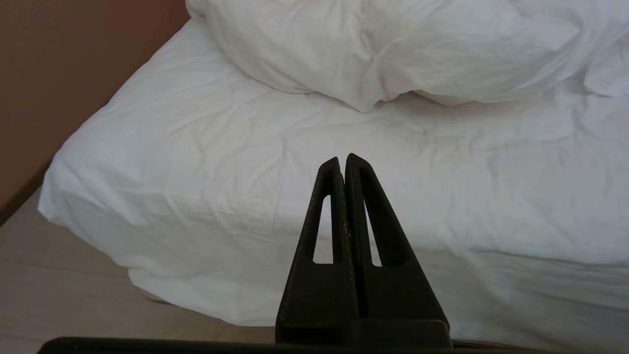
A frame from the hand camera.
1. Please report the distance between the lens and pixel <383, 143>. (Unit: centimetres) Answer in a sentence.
Its depth is about 47.0cm.
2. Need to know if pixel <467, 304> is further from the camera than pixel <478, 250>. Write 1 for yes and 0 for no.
1
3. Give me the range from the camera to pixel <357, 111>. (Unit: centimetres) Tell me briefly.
Roughly 52.6cm.
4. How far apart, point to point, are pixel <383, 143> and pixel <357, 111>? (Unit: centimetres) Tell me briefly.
~8.7cm
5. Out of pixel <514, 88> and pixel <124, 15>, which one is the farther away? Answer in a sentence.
Pixel <124, 15> is deeper.
